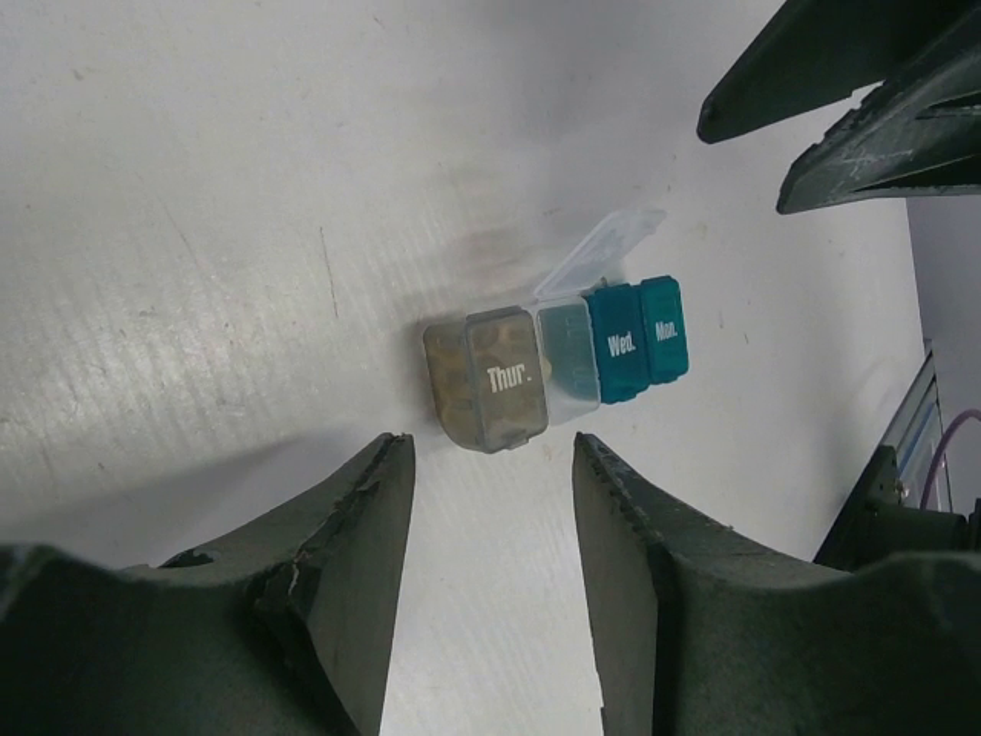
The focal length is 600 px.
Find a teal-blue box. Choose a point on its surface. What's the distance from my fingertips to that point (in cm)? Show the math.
Where the fingertips would meet: at (491, 447), depth ≈ 14.9 cm
Teal-blue box: at (659, 292), depth ≈ 22.8 cm
Ahead = object depth - fingertip depth = 22.8 - 14.9 = 7.9 cm
Right of the fingertips ≈ 6.4 cm
Down from the fingertips ≈ -4.9 cm
Total distance = √(ahead² + right² + down²) = √(7.9² + 6.4² + (-4.9)²) = 11.3 cm
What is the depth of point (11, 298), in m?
0.115
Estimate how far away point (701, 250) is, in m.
0.297
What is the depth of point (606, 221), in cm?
23.8
